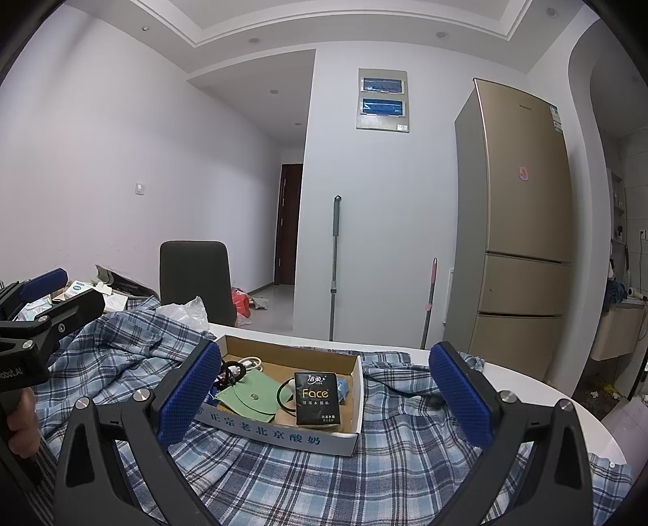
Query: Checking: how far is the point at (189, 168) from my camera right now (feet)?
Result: 6.6 feet
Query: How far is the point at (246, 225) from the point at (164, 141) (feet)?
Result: 5.9 feet
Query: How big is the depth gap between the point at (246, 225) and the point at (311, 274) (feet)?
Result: 5.9 feet
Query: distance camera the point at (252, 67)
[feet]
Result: 5.2 feet
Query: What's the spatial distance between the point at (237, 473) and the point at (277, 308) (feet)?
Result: 10.1 feet
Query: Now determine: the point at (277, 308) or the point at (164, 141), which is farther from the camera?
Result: the point at (277, 308)
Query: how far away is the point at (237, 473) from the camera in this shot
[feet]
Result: 0.6 feet
